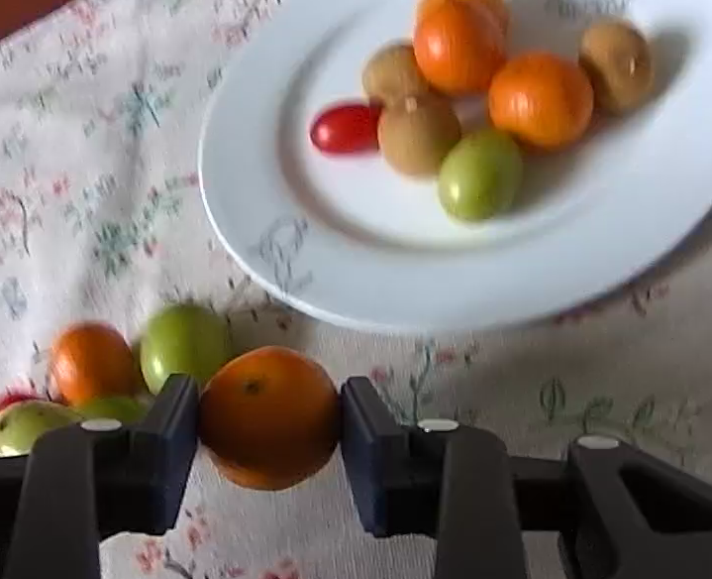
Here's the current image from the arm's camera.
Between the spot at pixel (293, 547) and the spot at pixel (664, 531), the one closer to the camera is the spot at pixel (664, 531).
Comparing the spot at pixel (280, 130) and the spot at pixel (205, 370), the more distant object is the spot at pixel (280, 130).
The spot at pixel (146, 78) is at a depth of 13.7 inches.
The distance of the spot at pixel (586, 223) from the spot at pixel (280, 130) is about 5.0 inches.
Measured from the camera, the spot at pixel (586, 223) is 8.3 inches away.
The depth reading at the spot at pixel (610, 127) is 9.0 inches.
